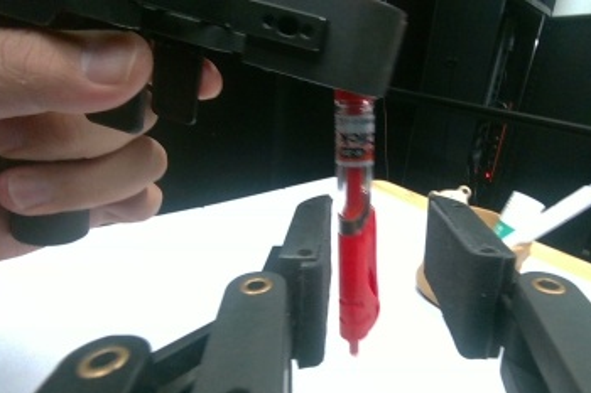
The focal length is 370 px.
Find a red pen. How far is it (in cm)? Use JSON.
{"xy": [353, 105], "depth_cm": 10.9}
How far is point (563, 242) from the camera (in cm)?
168.0
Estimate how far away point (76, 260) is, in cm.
32.3
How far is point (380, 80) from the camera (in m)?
0.099
